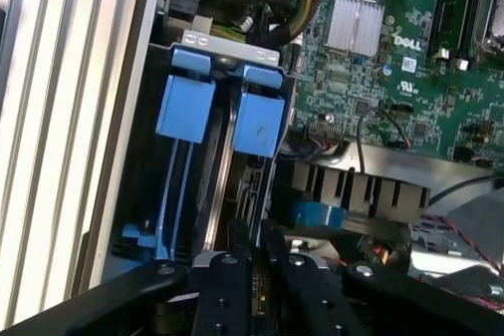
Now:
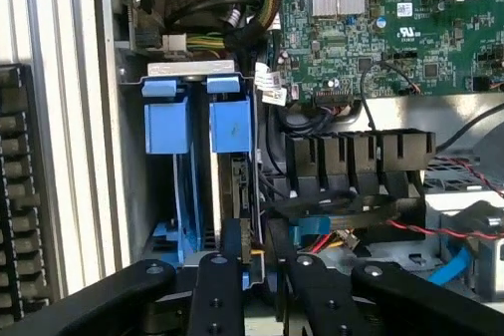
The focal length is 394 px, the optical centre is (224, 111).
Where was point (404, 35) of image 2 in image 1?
[404, 89]
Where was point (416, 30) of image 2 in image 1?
[415, 87]
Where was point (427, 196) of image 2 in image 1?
[413, 253]
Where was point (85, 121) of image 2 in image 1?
[50, 92]
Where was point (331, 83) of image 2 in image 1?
[327, 117]
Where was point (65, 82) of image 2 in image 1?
[40, 42]
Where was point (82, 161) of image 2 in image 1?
[33, 136]
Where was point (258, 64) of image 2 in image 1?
hidden
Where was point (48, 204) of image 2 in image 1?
out of view
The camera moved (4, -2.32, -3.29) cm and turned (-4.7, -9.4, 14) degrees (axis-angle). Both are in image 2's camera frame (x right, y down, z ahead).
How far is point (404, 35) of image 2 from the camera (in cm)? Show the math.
In image 1: (404, 89)
Lens distortion: small
Without the rotation = (404, 89) rotated by (4.7, 9.4, -14) degrees = (475, -3)
Parallax in x = 475 - 404 = 71 px
Pixels from centre = 475 - 224 = 251 px
Depth = (focal length × move right - pixels from centre × move ahead) / parallax = (394 × 4 - 251 × (-3.29)) / 71 = (1576 - (-825.79)) / 71 = 2401.79 / 71 = 33.8 cm
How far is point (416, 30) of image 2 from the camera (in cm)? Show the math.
In image 1: (415, 87)
Lens distortion: small
Without the rotation = (415, 87) rotated by (4.7, 9.4, -14) degrees = (488, -9)
Parallax in x = 488 - 416 = 72 px
Pixels from centre = 488 - 224 = 264 px
Depth = (focal length × move right - pixels from centre × move ahead) / parallax = (394 × 4 - 264 × (-3.29)) / 72 = (1576 - (-868.56)) / 72 = 2444.56 / 72 = 34.0 cm
